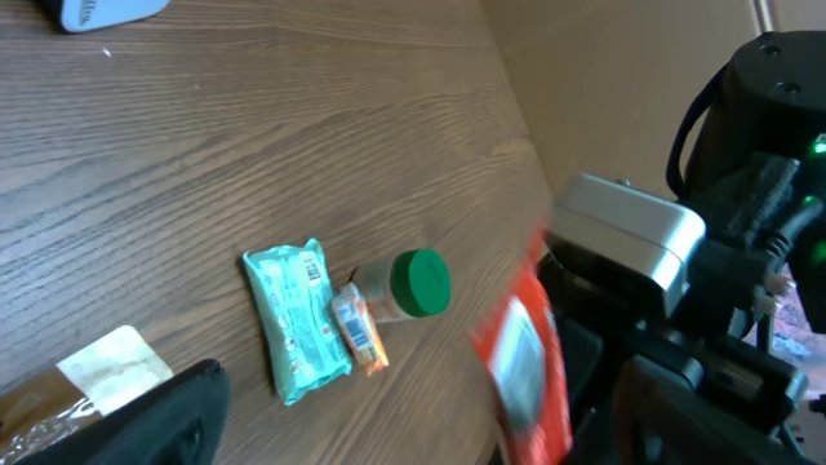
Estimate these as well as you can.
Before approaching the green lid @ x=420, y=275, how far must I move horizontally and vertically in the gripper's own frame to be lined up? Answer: right 0.6 centimeters and down 13.8 centimeters
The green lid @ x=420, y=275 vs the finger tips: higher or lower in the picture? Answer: higher
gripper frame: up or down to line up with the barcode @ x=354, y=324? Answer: down
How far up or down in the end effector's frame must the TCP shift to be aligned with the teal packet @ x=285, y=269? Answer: down 11.6 centimeters
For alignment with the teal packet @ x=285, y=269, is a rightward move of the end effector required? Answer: no
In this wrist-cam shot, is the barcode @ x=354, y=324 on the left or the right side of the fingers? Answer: left
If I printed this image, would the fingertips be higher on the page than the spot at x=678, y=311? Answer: no
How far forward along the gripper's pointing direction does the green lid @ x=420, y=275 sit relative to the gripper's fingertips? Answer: approx. 26.8 centimeters
